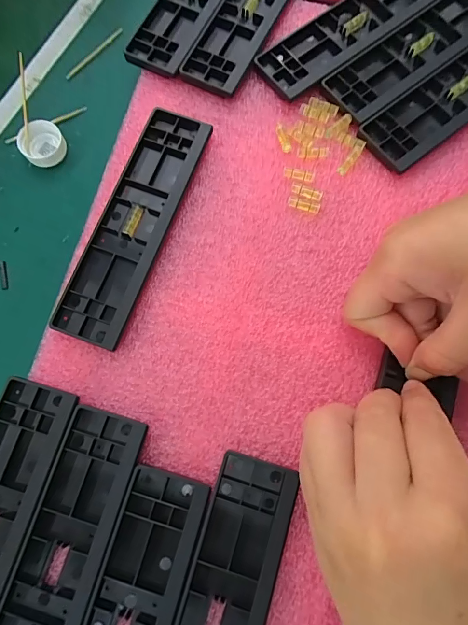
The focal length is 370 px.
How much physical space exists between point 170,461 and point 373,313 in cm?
13.7

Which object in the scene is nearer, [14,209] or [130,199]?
[130,199]

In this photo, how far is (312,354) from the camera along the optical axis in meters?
0.220

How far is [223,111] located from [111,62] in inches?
4.46

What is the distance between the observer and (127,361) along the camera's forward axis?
22.2 centimetres

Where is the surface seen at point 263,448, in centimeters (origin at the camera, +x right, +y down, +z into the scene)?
(1.7, 7.6, 20.8)

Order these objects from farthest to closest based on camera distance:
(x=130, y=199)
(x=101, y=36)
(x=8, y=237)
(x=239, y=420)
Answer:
(x=101, y=36) > (x=8, y=237) > (x=130, y=199) > (x=239, y=420)

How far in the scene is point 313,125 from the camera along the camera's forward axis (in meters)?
0.253

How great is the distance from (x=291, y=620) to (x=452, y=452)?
0.413 feet

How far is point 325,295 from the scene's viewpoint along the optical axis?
0.749ft

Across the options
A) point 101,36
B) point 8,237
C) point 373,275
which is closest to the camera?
point 373,275

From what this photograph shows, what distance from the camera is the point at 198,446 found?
0.686ft

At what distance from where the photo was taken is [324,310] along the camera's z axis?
0.226 meters

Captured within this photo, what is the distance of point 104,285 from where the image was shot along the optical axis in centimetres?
22.9

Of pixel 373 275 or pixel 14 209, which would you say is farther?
pixel 14 209

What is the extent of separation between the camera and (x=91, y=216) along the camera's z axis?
0.796 feet

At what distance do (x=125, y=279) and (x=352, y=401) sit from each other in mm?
154

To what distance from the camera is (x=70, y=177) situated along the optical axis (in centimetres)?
27.5

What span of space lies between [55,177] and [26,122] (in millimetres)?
41

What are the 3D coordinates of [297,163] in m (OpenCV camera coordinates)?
(0.042, -0.099, 0.249)

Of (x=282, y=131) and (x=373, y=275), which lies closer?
(x=373, y=275)

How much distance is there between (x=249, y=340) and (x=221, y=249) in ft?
0.198

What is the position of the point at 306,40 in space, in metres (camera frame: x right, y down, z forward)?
(0.053, -0.198, 0.270)
